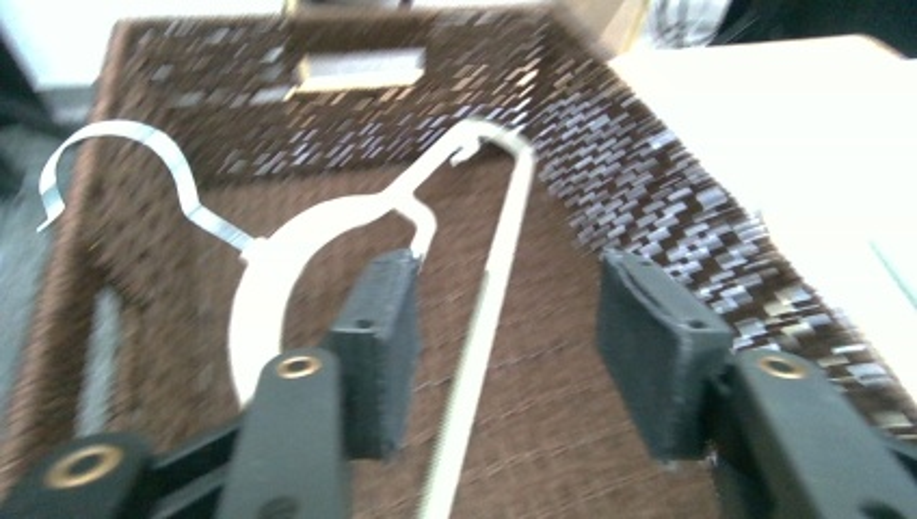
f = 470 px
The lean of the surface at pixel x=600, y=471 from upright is 88°.
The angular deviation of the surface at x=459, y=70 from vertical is 2°.
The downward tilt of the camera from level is 52°.
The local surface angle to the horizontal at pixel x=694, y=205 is 89°.
